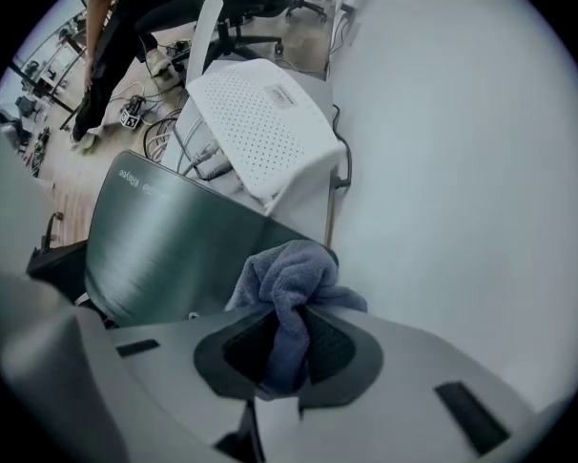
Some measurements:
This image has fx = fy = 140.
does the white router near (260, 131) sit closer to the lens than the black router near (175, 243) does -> no
